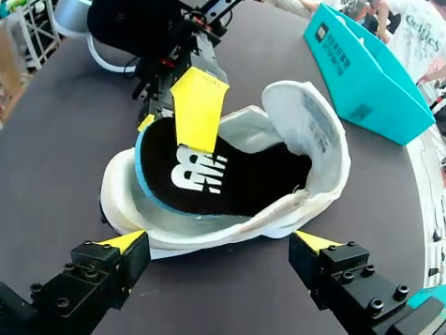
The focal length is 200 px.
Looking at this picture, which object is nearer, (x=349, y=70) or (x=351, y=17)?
(x=349, y=70)

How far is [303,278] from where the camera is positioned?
8.6 cm

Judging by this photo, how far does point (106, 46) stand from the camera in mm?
295

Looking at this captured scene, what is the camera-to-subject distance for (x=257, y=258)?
206 mm

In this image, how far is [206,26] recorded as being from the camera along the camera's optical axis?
11.6 centimetres

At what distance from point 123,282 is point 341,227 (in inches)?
11.15

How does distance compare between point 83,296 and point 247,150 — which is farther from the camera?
point 247,150

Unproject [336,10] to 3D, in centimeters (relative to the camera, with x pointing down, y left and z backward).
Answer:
(-47.6, -35.0, -38.5)

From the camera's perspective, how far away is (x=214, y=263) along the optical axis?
0.641 feet

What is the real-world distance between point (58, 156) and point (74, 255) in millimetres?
213

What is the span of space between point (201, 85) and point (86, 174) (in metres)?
0.192

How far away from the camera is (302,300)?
193 mm

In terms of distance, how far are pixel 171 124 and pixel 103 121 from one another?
7.25 inches

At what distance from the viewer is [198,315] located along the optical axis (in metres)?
0.167

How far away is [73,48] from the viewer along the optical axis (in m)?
0.281

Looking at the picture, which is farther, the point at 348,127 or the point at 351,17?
the point at 351,17

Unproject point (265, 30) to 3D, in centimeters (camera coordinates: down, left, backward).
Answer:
(-37.5, -11.9, -43.9)

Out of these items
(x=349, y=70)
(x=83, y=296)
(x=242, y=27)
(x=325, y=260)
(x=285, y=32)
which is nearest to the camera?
(x=83, y=296)

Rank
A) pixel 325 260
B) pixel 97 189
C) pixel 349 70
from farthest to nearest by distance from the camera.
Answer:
pixel 349 70 → pixel 97 189 → pixel 325 260

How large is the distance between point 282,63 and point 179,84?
0.366 meters

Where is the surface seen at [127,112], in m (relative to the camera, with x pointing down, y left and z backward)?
(-0.075, 0.132, -0.245)

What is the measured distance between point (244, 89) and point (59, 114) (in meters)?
0.308

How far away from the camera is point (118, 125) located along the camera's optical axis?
0.770 ft
